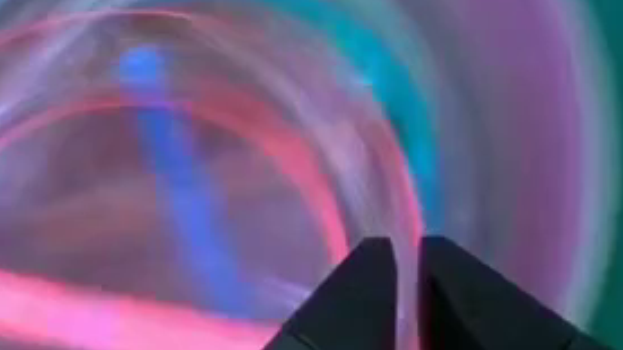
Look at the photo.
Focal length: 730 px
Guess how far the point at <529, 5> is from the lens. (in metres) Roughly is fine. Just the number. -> 0.15
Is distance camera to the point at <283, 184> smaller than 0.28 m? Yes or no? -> Yes.
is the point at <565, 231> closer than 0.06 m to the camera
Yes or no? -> No.
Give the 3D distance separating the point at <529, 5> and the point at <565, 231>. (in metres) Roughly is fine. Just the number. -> 0.05
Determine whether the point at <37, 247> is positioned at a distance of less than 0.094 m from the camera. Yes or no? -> No.
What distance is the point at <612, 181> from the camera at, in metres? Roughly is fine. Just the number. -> 0.16
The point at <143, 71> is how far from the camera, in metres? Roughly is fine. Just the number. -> 0.18
